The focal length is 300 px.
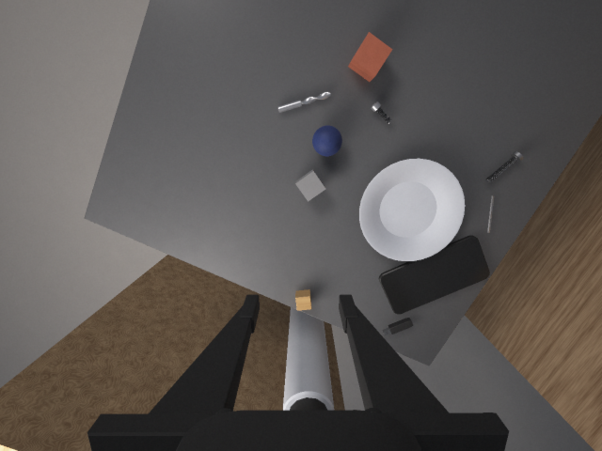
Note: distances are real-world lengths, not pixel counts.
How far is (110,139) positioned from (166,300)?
1.710 ft

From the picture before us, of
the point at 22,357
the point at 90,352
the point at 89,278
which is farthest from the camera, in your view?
the point at 22,357

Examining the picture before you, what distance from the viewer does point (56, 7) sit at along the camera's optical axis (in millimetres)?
1036

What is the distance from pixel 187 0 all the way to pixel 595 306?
3.016 feet

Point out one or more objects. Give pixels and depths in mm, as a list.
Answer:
- bolt (381, 112): 412 mm
- block (370, 57): 371 mm
- ball (327, 140): 391 mm
- plate (412, 209): 451 mm
- cube (309, 185): 416 mm
- phone (435, 275): 472 mm

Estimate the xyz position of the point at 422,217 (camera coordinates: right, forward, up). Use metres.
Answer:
(0.182, 0.453, 0.012)

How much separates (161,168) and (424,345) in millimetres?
506

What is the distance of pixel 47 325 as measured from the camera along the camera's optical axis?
53.01 inches

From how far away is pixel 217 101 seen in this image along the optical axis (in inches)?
16.45

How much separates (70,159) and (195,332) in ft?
2.963

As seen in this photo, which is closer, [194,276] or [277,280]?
[277,280]

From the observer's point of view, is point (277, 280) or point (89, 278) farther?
point (89, 278)

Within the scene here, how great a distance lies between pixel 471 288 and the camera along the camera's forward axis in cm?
48.6

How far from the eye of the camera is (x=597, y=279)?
65.1 cm

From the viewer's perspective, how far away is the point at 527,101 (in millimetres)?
416

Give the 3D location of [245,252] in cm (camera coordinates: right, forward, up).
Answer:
(-8.6, 47.3, -4.2)

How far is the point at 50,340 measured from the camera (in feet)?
4.480

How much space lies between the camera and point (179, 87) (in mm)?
414
